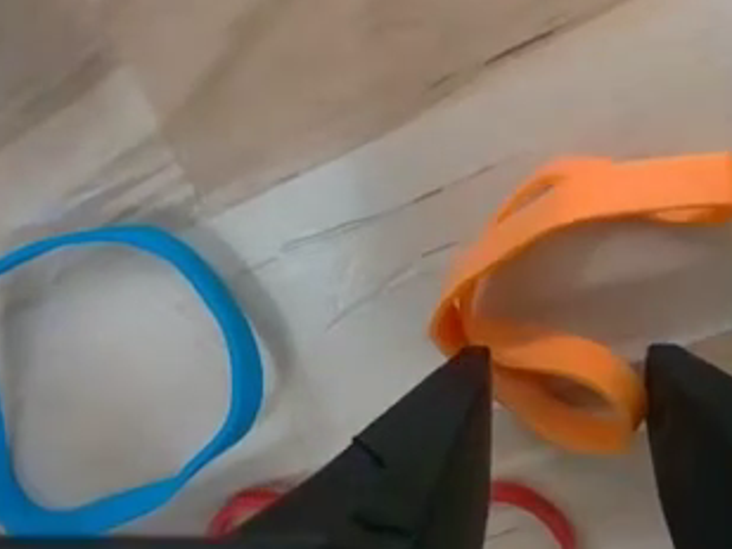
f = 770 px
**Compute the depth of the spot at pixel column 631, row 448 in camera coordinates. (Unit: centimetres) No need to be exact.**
11 cm

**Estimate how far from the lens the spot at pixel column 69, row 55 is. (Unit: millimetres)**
118 mm

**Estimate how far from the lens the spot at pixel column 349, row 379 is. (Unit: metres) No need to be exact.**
0.12 m

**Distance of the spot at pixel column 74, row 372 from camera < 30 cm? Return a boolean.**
true

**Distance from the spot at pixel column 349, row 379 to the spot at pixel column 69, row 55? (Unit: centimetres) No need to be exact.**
6 cm

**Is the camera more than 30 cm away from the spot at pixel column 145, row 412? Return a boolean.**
false

